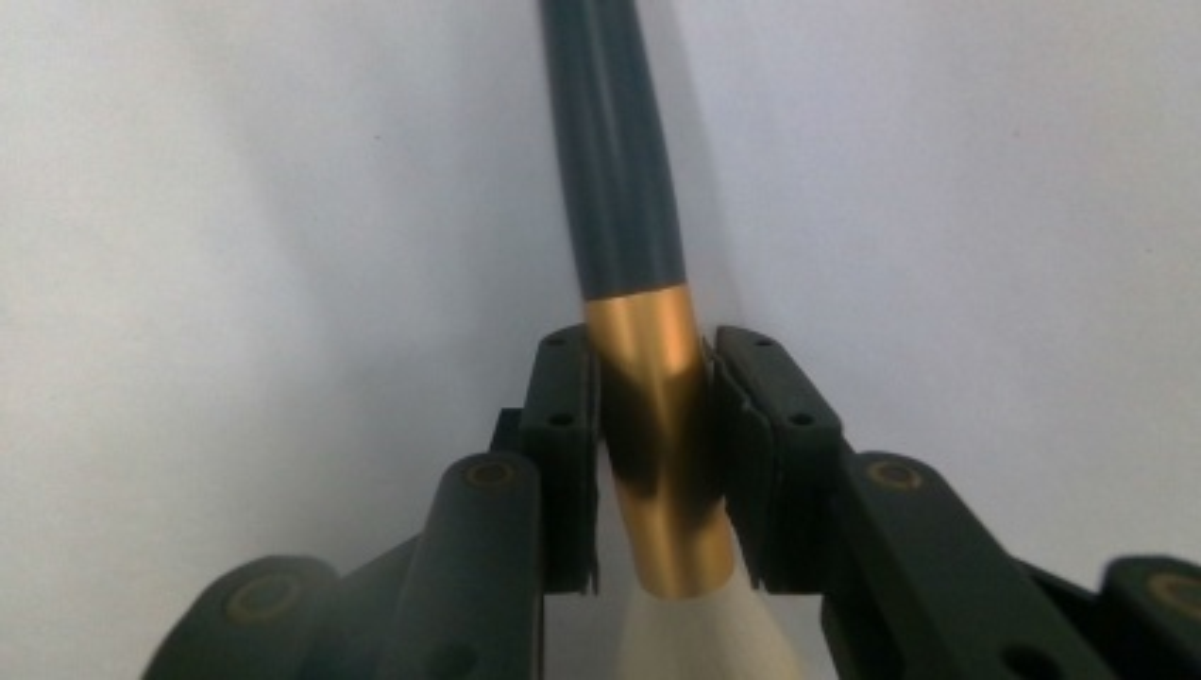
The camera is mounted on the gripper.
Operator: Planning a pinch grasp on the gold ferrule: how wide is it? Tell me briefly.
Robot: Close to 1.4 cm.
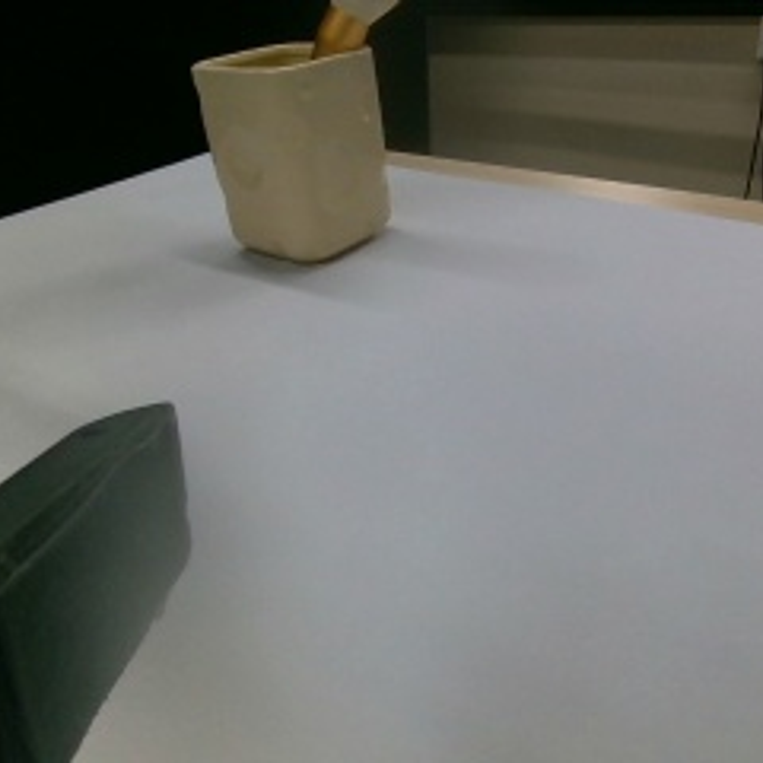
Operator: Planning a pinch grasp on the cup: how wide is it? Tell me briefly.
Robot: Close to 9.4 cm.
